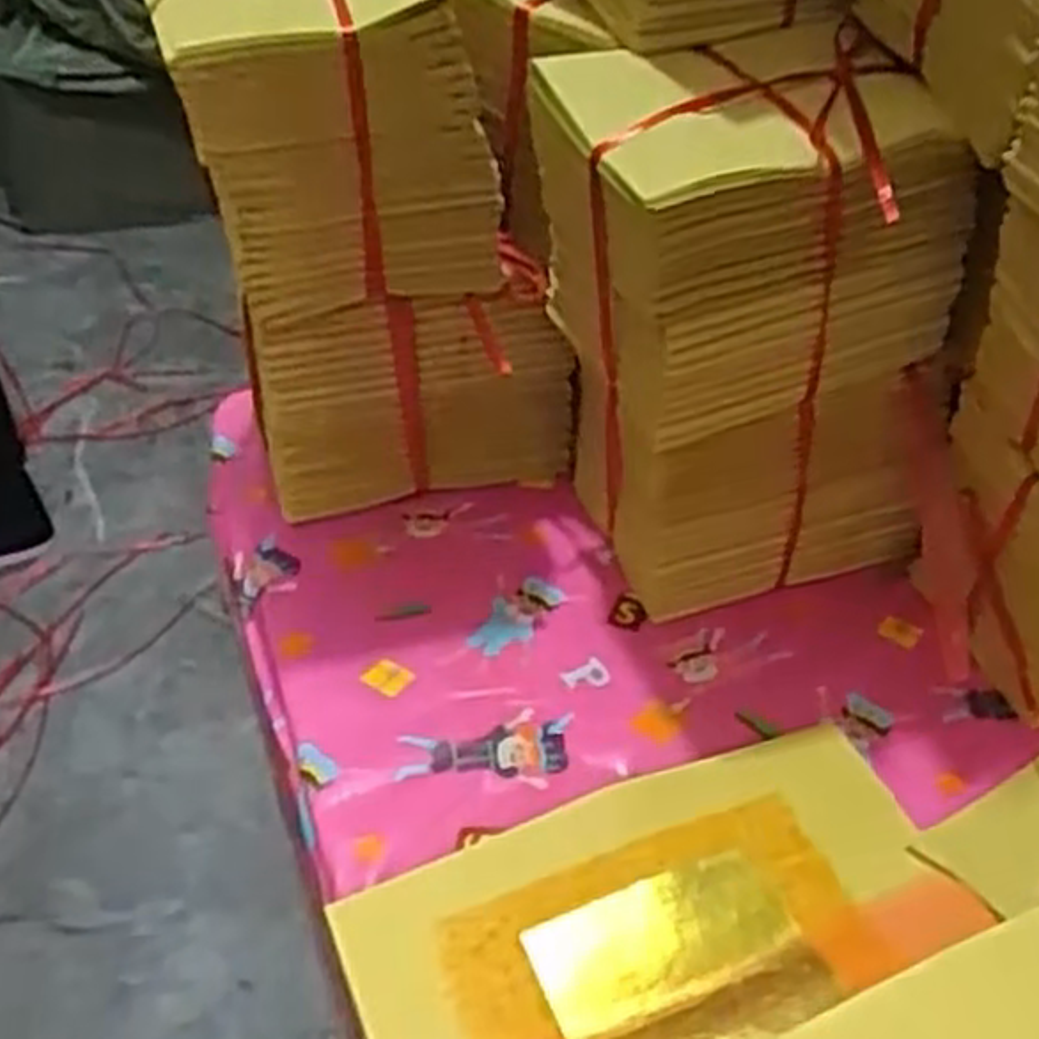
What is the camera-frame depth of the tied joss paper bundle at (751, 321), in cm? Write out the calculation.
Edge pixels: (755, 35), (751, 596)
Physical span across the view ~ 27.8 cm
Apparent span = sqrt((755 - 751)**2 + (596 - 35)**2) = 561 px
Focal length ~ 1270 px
Distance = focal length * physical span / apparent span = 1270 * 27.8 / 561 = 62.9 cm
